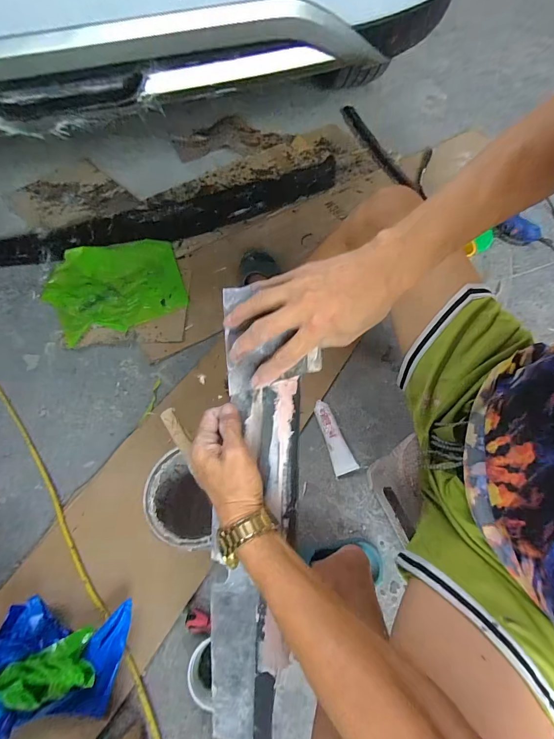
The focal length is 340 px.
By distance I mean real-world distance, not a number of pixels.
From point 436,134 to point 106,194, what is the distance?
1292 millimetres

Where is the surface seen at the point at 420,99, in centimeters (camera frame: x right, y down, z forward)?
(58.2, -109.7, 140.5)

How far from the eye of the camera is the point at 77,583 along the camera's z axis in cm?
64.5

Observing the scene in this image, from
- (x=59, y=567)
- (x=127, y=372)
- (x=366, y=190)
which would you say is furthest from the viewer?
(x=366, y=190)

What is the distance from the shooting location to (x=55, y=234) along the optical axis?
1.09 metres

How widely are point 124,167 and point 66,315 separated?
78.9 cm

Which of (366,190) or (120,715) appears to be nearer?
(120,715)

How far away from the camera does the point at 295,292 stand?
29.5 cm

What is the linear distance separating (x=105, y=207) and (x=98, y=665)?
4.099 feet

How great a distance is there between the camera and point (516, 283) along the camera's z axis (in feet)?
3.06

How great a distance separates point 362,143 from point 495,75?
29.66 inches

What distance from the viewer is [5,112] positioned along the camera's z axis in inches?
26.45

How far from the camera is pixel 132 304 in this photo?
0.95m

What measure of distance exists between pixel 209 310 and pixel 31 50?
0.57 m

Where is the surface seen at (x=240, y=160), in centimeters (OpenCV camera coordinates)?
(-13.5, -76.4, 127.3)

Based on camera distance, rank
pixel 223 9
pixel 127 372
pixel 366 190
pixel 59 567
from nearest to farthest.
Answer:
pixel 223 9, pixel 59 567, pixel 127 372, pixel 366 190

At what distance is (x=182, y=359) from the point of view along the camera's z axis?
2.910 feet

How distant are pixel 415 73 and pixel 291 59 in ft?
3.67

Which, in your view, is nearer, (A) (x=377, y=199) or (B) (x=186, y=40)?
(A) (x=377, y=199)

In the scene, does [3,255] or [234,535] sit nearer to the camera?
[234,535]

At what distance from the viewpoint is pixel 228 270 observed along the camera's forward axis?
102.8cm

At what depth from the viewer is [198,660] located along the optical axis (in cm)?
58.7

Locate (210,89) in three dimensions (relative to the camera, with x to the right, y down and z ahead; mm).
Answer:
(-132, -557, 697)
